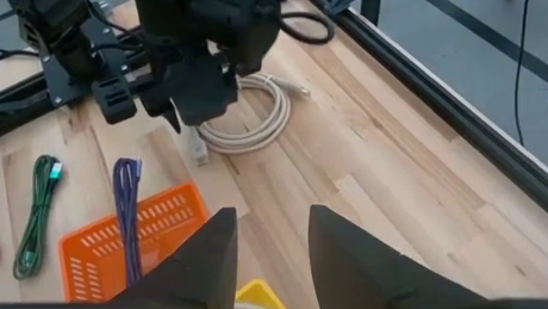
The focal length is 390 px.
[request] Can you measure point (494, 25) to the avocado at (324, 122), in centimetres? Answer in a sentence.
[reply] I'd need a view that shows the avocado, and this one doesn't.
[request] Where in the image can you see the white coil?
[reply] (254, 119)
